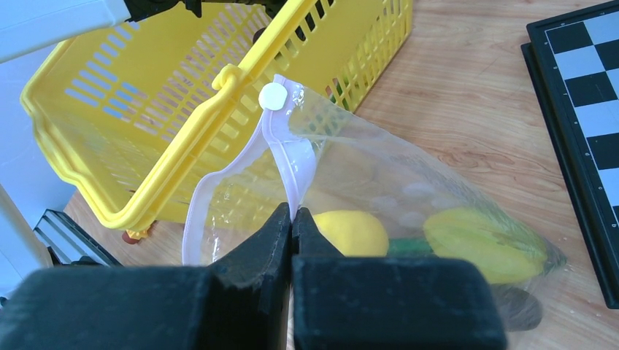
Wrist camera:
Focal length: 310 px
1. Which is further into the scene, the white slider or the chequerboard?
chequerboard
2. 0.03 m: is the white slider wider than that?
No.
